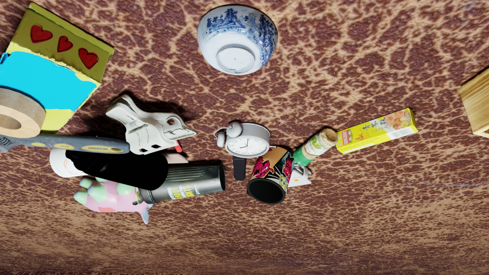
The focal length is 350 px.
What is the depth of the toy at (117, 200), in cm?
94.8
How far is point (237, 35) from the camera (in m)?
0.458
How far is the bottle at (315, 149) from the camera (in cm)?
72.6
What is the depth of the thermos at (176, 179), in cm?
85.3
